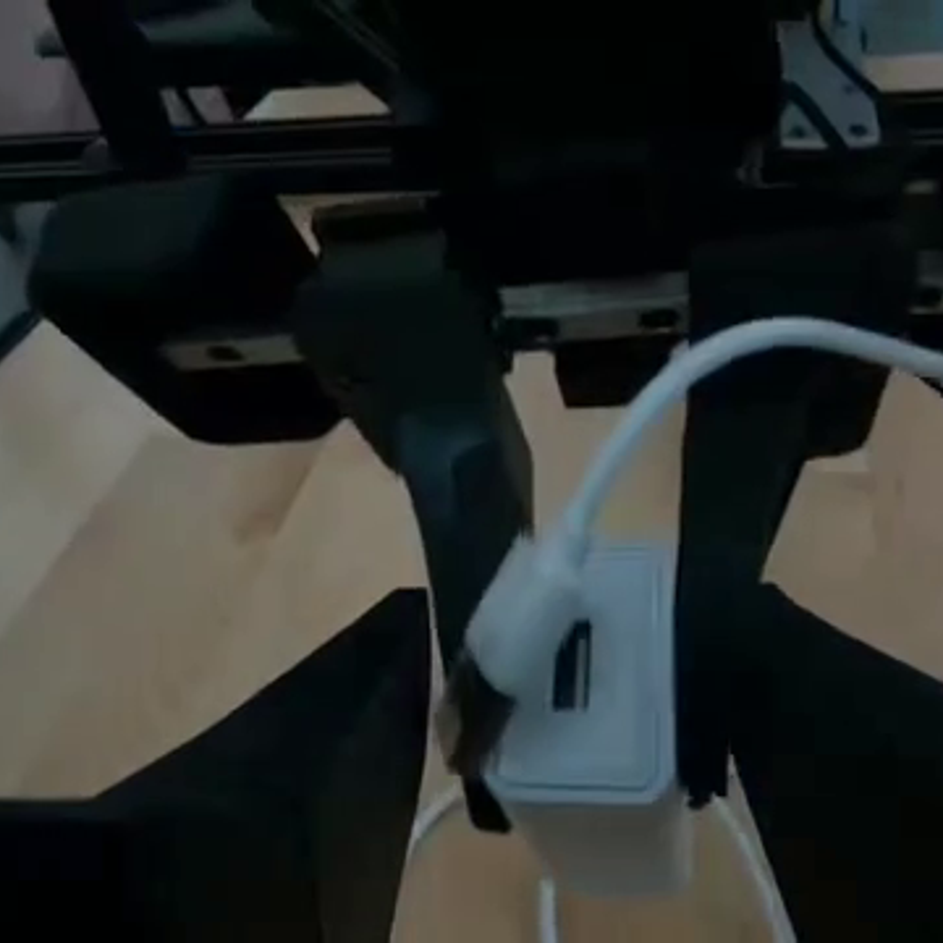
sideways and up-down end effector shift to the white charger block:
right 0.000 metres, down 0.011 metres
